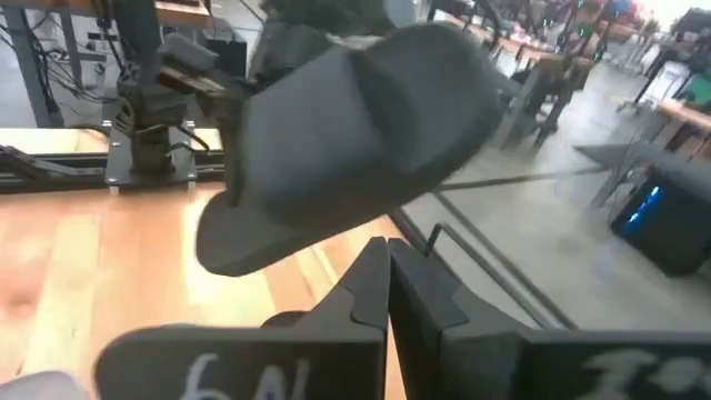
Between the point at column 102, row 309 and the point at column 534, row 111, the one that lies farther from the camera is the point at column 534, row 111.
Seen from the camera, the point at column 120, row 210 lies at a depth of 0.49 m.
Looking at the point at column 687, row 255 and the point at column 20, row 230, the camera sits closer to the point at column 20, row 230.
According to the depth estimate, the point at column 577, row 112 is 4.15 m from the camera.
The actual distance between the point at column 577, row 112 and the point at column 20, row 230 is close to 4.89 m.
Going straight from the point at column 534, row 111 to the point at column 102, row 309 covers 3.41 m.
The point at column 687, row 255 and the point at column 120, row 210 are 2.77 m apart.
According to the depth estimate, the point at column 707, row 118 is 2.12 m from the camera.
